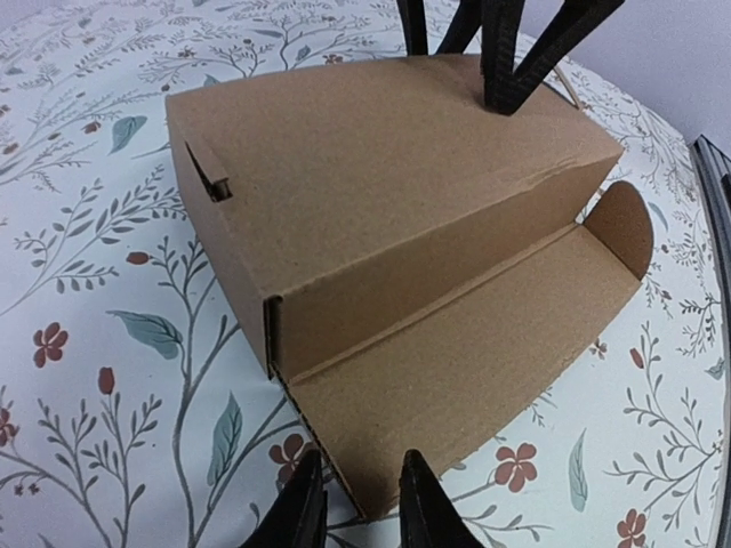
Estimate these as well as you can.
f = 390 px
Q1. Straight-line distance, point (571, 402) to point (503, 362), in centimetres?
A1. 3.7 centimetres

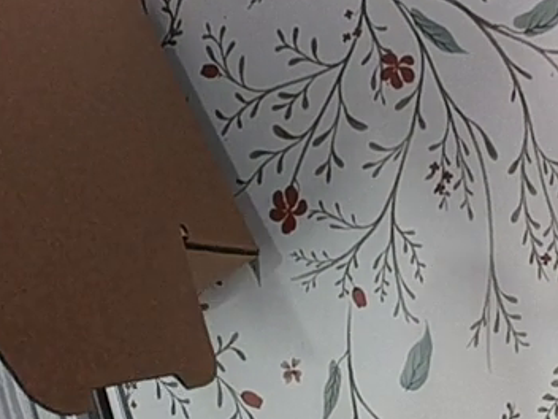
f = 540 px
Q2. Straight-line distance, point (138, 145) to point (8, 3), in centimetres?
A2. 6.6 centimetres

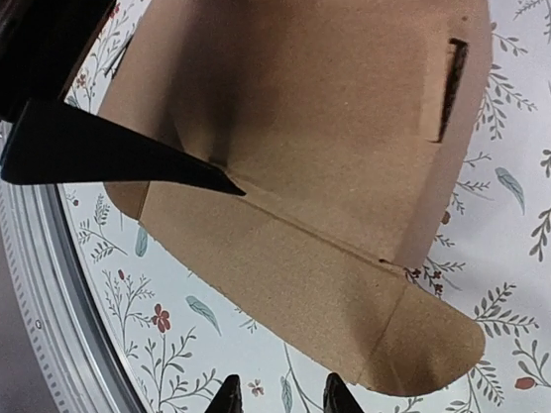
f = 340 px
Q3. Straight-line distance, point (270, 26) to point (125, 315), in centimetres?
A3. 22.1 centimetres

